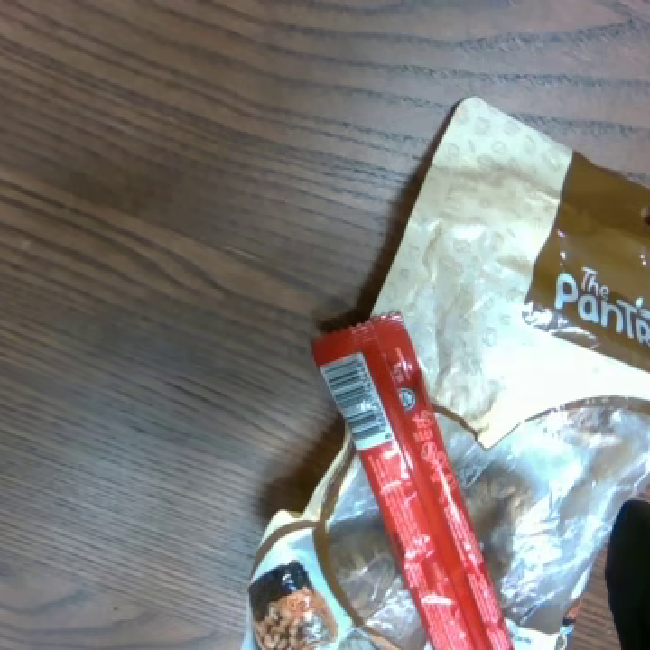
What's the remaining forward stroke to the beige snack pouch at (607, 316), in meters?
Roughly 0.103 meters.
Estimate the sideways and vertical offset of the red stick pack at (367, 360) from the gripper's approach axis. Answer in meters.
Right by 0.028 meters and down by 0.027 meters.
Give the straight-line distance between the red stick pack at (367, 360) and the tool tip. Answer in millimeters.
Roughly 112 millimeters.
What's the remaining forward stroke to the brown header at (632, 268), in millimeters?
Roughly 112 millimeters.
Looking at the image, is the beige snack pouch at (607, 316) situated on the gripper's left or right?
Right.
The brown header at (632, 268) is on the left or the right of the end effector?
Right.
